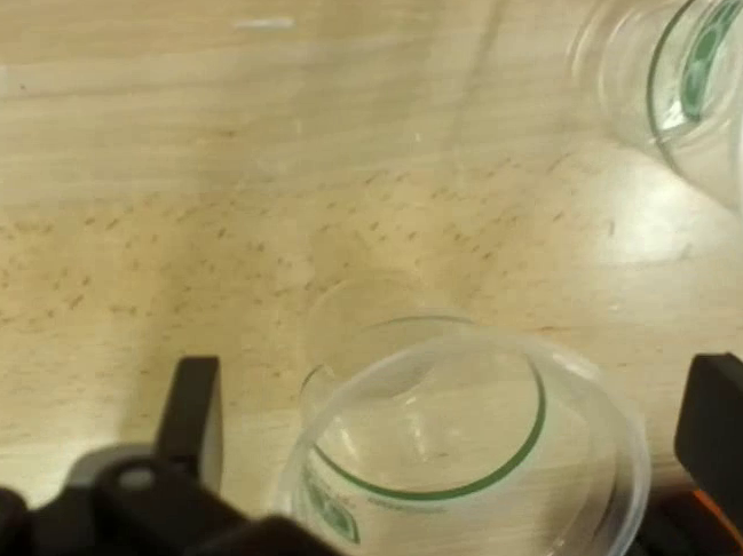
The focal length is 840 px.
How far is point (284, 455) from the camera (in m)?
0.32
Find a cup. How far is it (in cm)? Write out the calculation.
Position in the image: (469, 463)
Edges: (304, 387), (634, 535)
Size in the image = sqrt((634 - 304)^2 + (535 - 387)^2) = 362 px
Real size: about 14.8 cm
Depth = focal length * real size / size in the image = 840 * 14.8 / 362 = 34.3 cm
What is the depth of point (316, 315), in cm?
30.4
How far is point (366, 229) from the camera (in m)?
0.29
